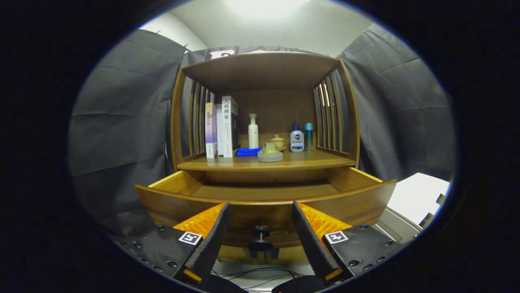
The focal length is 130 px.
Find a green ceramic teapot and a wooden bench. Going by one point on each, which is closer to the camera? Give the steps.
Green ceramic teapot: pixel (270, 151), depth ≈ 38.6 cm
Wooden bench: pixel (325, 162), depth ≈ 33.6 cm
Compare the depths: 33.6 < 38.6
Closer: wooden bench
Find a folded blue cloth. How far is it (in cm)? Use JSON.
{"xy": [248, 151], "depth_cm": 51.8}
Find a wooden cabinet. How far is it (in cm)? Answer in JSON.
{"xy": [265, 73], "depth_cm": 44.3}
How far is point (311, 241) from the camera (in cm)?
7.1
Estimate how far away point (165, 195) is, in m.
0.158
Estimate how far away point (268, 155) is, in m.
0.384
